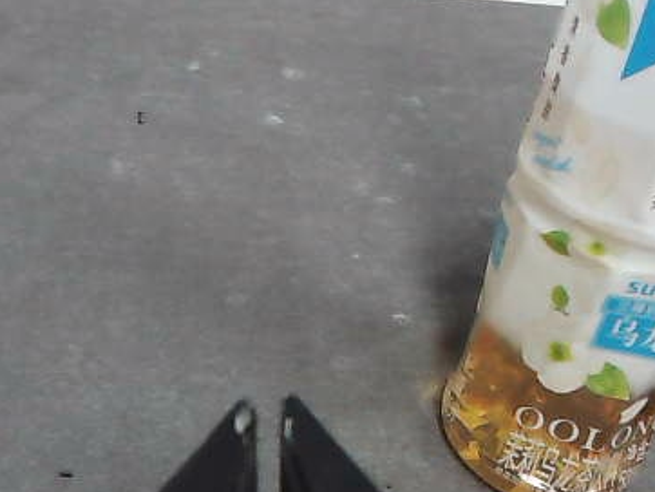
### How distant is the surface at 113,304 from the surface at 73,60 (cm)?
Just about 24.2 cm.

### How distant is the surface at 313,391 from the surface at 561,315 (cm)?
Just about 10.0 cm.

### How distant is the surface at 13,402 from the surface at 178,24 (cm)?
Just about 37.4 cm.

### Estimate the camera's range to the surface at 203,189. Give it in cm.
The surface at 203,189 sits about 40.2 cm away.

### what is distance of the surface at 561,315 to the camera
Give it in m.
Looks like 0.235 m.

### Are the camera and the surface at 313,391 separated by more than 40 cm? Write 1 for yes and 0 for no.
0

